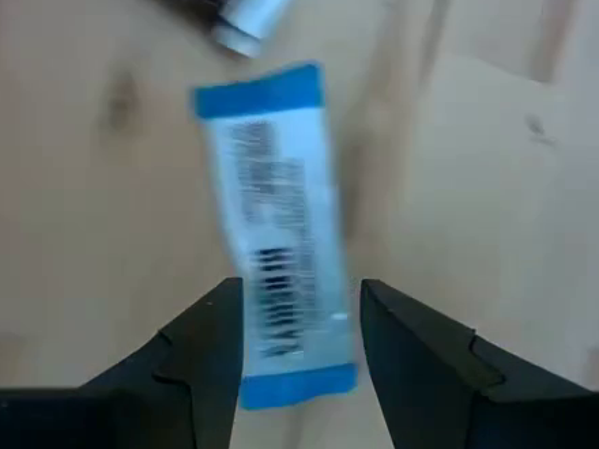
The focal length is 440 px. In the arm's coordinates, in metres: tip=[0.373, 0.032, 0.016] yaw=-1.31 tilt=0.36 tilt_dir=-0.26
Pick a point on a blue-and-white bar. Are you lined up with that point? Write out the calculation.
Blue-and-white bar: pixel (281, 230)
Spot straight below the gripper: (295, 290)
Error right in the picture ~ -0.004 m
Error up in the picture ~ 0.017 m
Picture right, in the arm's axes = (cos(yaw), sin(yaw)) = (cos(-1.31), sin(-1.31)) = (0.258, -0.966)
Picture up, in the arm's axes = (-sin(yaw), cos(yaw)) = (0.966, 0.258)
Move = error right * picture right + error up * picture up = -0.004 * (0.258, -0.966) + 0.017 * (0.966, 0.258) = (0.015, 0.008) m
New position = tip + move = (0.373, 0.032) + (0.015, 0.008) = (0.388, 0.040) m
Length of the move = sqrt(0.015**2 + 0.008**2) = 0.017 m
Lined up (within 0.02 m)? 0.017 < 0.02, so yes
